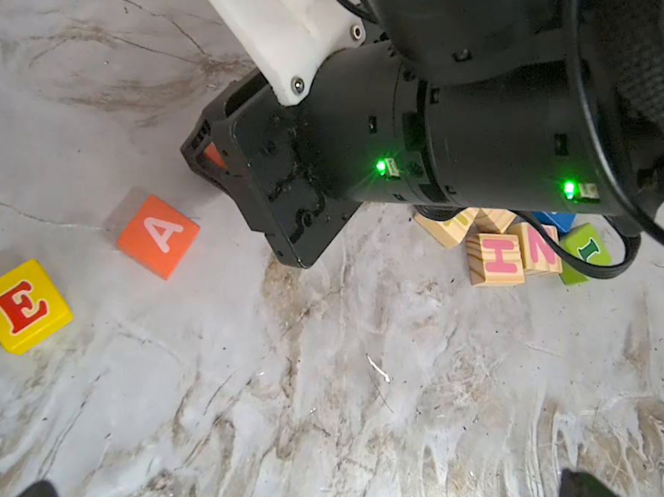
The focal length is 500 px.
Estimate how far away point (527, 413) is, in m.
0.305
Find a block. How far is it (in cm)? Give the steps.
Position in the image: (24, 309)
Opposite edges: (2, 276), (44, 339)
Apparent size = sqrt((44 - 2)^2 + (339 - 276)^2) = 76 px
Actual size ≈ 3.1 cm
Distance from the camera = focal length * actual size / apparent size = 500 * 3.1 / 76 = 20.4 cm
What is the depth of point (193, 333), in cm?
25.5
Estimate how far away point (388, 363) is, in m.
0.285
